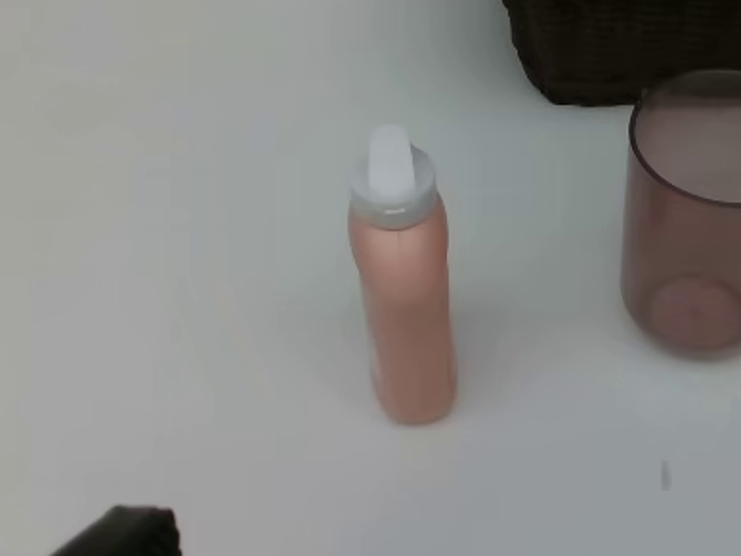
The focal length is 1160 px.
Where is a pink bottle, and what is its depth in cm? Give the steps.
Pixel: (398, 218)
Endpoints: (362, 277), (448, 272)
Apparent size = sqrt((448 - 362)^2 + (277 - 272)^2) = 86 px
Real size ≈ 2.9 cm
Distance = focal length * real size / apparent size = 1160 * 2.9 / 86 = 39.1 cm
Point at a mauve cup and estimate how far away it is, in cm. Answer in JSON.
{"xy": [730, 149], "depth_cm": 43.9}
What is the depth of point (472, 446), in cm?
43.5
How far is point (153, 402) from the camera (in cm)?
44.7
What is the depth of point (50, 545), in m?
0.409
